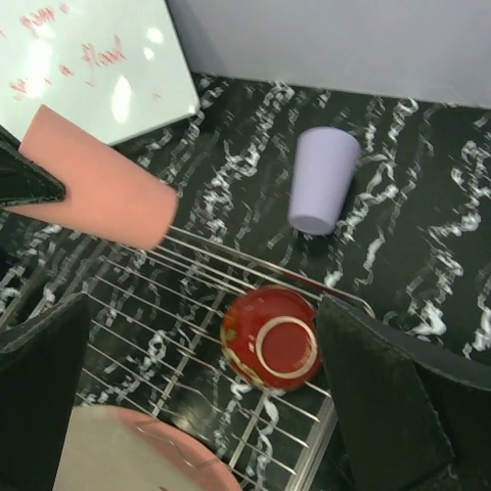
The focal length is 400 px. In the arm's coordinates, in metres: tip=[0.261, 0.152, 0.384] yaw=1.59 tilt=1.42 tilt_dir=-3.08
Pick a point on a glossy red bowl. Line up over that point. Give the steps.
Glossy red bowl: at (268, 340)
Spot straight below the gripper: (289, 427)
Offset right in the image ≈ -0.002 m
Offset up in the image ≈ 0.066 m
Image right, in the arm's axes = (cos(yaw), sin(yaw)) = (cos(1.59), sin(1.59)) = (-0.019, 1.000)
Image up, in the arm's axes = (-sin(yaw), cos(yaw)) = (-1.000, -0.019)
Move = offset right × image right + offset up × image up = -0.002 × (-0.019, 1.000) + 0.066 × (-1.000, -0.019) = (-0.066, -0.003) m
Goal = tip + move = (0.261, 0.152) + (-0.066, -0.003) = (0.195, 0.149) m
Length of the move = √((-0.066)² + (-0.003)²) = 0.066 m
Lined up before moving (within 0.02 m)? 0.066 ≥ 0.02, so no
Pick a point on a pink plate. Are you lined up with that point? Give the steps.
Pink plate: at (116, 449)
Spot straight below the gripper: (289, 427)
Offset right in the image ≈ -0.162 m
Offset up in the image ≈ -0.026 m
Image right, in the arm's axes = (cos(yaw), sin(yaw)) = (cos(1.59), sin(1.59)) = (-0.019, 1.000)
Image up, in the arm's axes = (-sin(yaw), cos(yaw)) = (-1.000, -0.019)
Move = offset right × image right + offset up × image up = -0.162 × (-0.019, 1.000) + (-0.026) × (-1.000, -0.019) = (0.029, -0.162) m
Goal = tip + move = (0.261, 0.152) + (0.029, -0.162) = (0.290, -0.010) m
Length of the move = √(0.029² + (-0.162)²) = 0.165 m
Lined up (within 0.02 m)? 0.165 ≥ 0.02, so no
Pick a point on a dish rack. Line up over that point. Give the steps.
Dish rack: at (154, 362)
Spot straight below the gripper: (289, 427)
Offset right in the image ≈ -0.170 m
Offset up in the image ≈ 0.089 m
Image right, in the arm's axes = (cos(yaw), sin(yaw)) = (cos(1.59), sin(1.59)) = (-0.019, 1.000)
Image up, in the arm's axes = (-sin(yaw), cos(yaw)) = (-1.000, -0.019)
Move = offset right × image right + offset up × image up = -0.170 × (-0.019, 1.000) + 0.089 × (-1.000, -0.019) = (-0.086, -0.172) m
Goal = tip + move = (0.261, 0.152) + (-0.086, -0.172) = (0.175, -0.020) m
Length of the move = √((-0.086)² + (-0.172)²) = 0.192 m
Lined up before moving (within 0.02 m)? 0.192 ≥ 0.02, so no
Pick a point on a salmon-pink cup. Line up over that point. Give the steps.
Salmon-pink cup: at (116, 202)
Spot straight below the gripper: (289, 427)
Offset right in the image ≈ -0.094 m
Offset up in the image ≈ 0.136 m
Image right, in the arm's axes = (cos(yaw), sin(yaw)) = (cos(1.59), sin(1.59)) = (-0.019, 1.000)
Image up, in the arm's axes = (-sin(yaw), cos(yaw)) = (-1.000, -0.019)
Move = offset right × image right + offset up × image up = -0.094 × (-0.019, 1.000) + 0.136 × (-1.000, -0.019) = (-0.134, -0.097) m
Goal = tip + move = (0.261, 0.152) + (-0.134, -0.097) = (0.127, 0.055) m
Length of the move = √((-0.134)² + (-0.097)²) = 0.165 m
Lined up before moving (within 0.02 m)? 0.165 ≥ 0.02, so no
